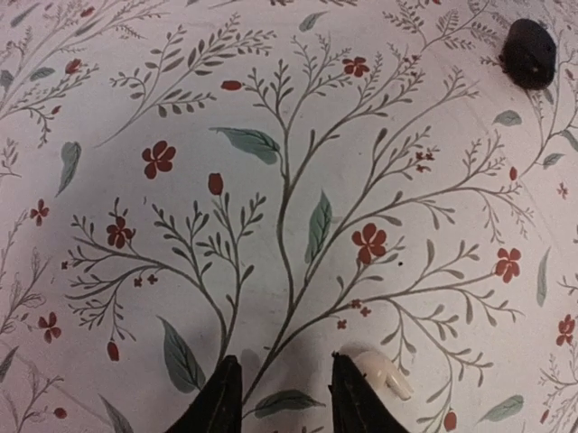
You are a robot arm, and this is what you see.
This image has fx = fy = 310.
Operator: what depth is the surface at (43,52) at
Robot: 14.0 cm
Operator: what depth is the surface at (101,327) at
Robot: 10.7 cm
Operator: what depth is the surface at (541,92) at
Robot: 14.8 cm
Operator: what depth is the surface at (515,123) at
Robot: 13.9 cm
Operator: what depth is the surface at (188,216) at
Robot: 11.9 cm
